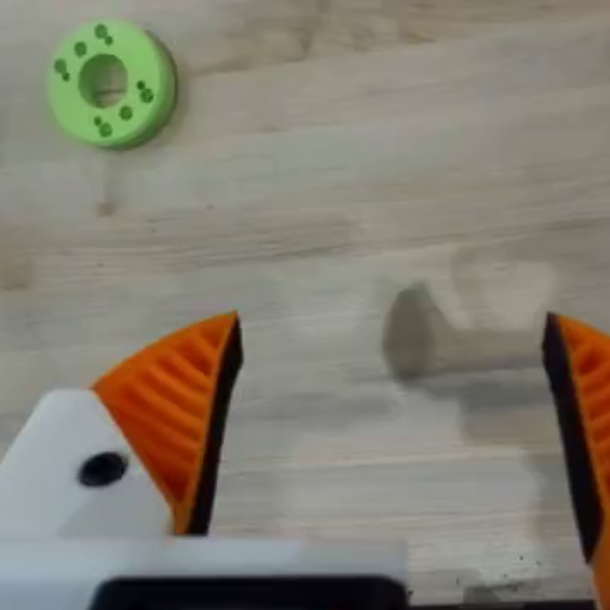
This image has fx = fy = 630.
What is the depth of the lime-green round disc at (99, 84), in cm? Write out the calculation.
Physical size ≈ 9.2 cm
Opposite edges: (48, 84), (175, 84)
Size in pixels = 175 − 48 = 127 px
Distance = focal length × physical size ÷ size in pixels = 630 × 9.2 ÷ 127 = 45.6 cm
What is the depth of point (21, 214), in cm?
46.9
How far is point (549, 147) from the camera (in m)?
0.417
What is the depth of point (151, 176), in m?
0.455
